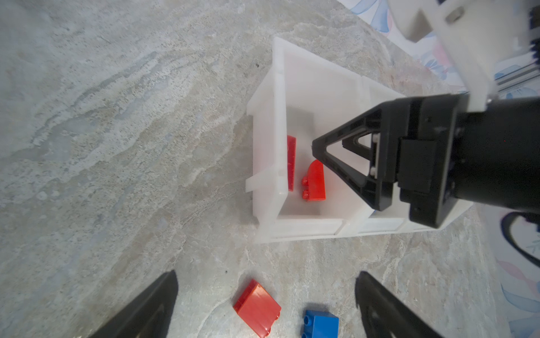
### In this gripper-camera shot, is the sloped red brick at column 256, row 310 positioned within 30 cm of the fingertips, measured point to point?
yep

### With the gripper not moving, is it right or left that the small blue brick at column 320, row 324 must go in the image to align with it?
left

